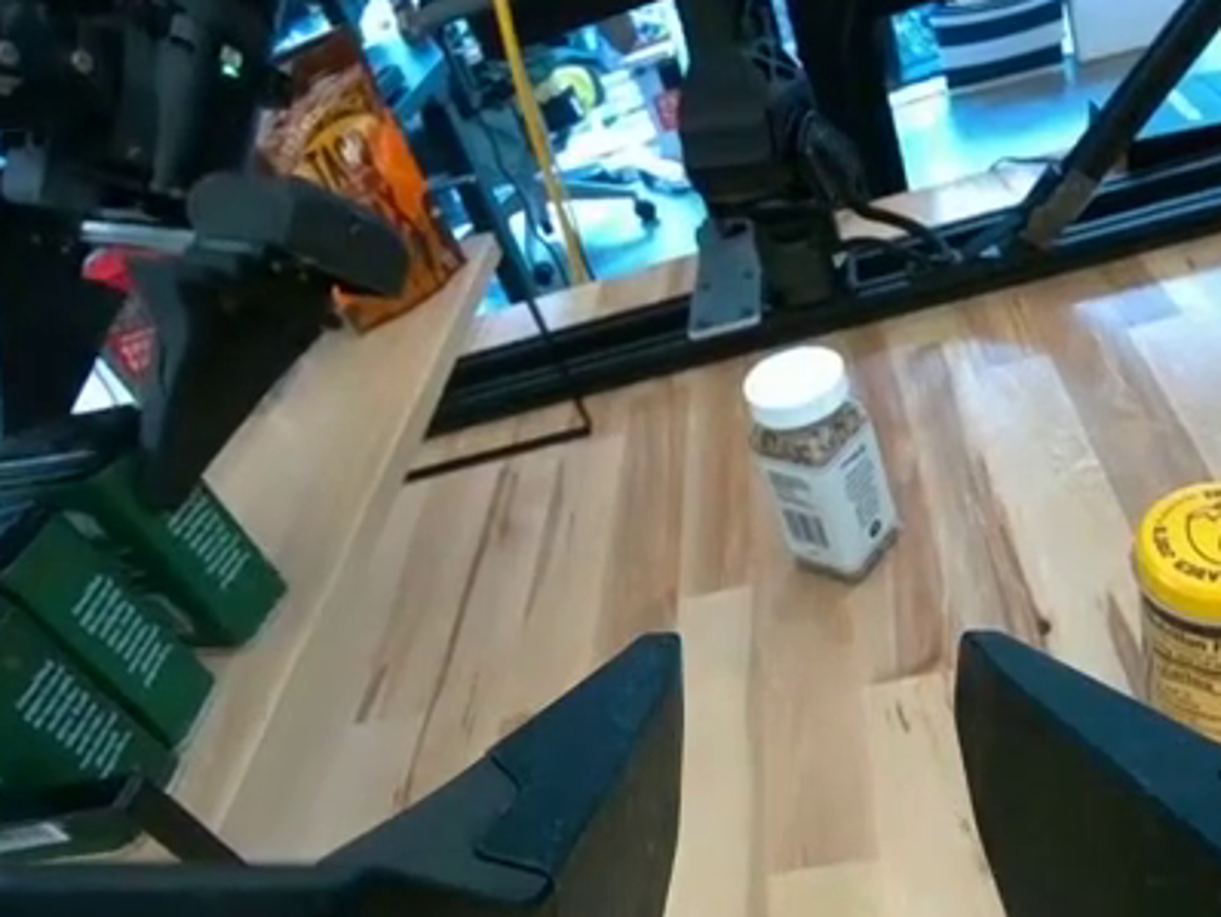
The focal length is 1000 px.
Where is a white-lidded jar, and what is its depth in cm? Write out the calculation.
Location: (820, 464)
Edge pixels: (783, 350), (858, 574)
Span in pixels = sqrt((858 - 783)^2 + (574 - 350)^2) = 236 px
Actual span ≈ 11.2 cm
Distance from the camera = focal length * actual span / span in pixels = 1000 * 11.2 / 236 = 47.5 cm
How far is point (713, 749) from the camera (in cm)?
43.1
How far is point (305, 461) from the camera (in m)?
0.42
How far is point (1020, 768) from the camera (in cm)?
8.8
